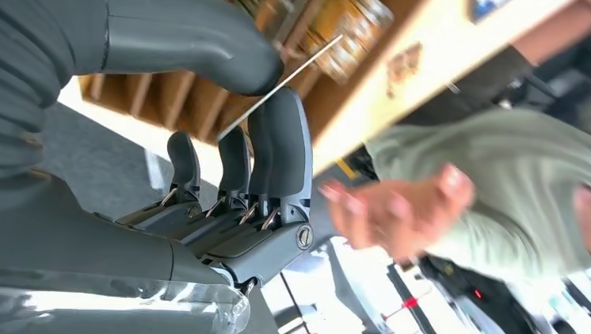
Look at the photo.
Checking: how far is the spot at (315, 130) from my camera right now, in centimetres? Roughly 29.2 cm from the viewpoint.
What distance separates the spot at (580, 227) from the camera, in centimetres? Roughly 57.6 cm.
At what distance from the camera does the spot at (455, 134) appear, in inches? It's roughly 27.6 in from the lens.
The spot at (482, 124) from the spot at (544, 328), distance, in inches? Close to 27.1 in.
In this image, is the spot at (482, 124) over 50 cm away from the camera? yep
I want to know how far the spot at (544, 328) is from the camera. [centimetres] Depth: 98.1 cm.
